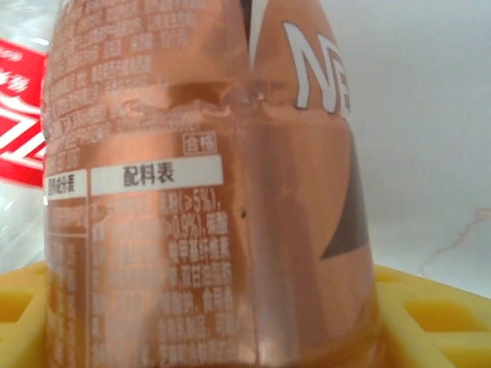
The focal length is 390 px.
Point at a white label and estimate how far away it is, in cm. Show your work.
Pixel: (192, 171)
Opposite edges: (91, 181), (221, 169)
Size in pixels = sqrt((221 - 91)**2 + (181 - 169)**2) = 131 px
Actual size ~ 2.0 cm
Distance = focal length * actual size / size in pixels = 390 * 2.0 / 131 = 6.0 cm
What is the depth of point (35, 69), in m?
0.134
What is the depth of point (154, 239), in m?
0.053
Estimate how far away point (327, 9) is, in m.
0.161
